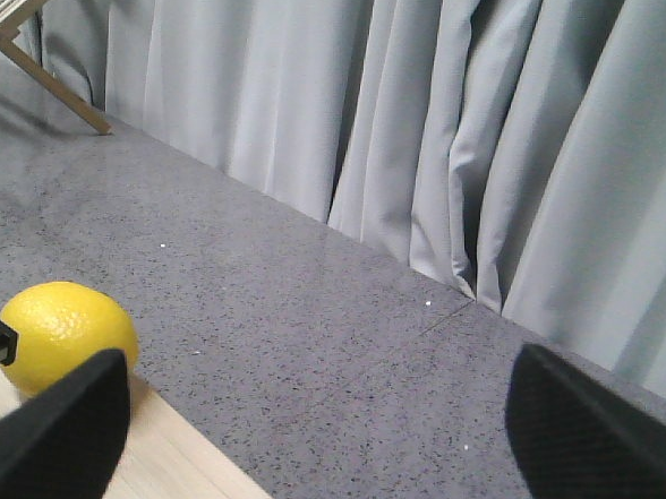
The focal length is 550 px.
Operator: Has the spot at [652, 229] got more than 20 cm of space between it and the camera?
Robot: yes
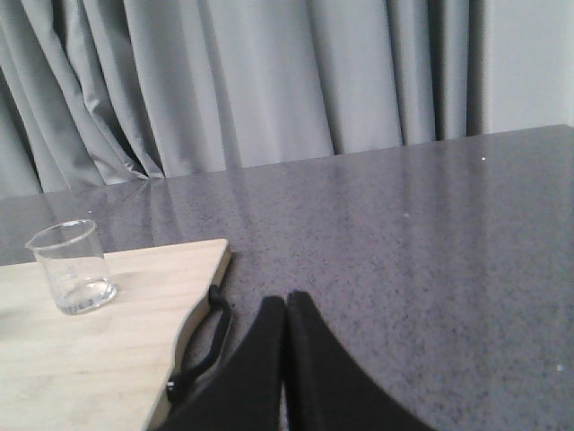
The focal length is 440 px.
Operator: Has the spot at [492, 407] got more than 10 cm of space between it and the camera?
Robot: yes
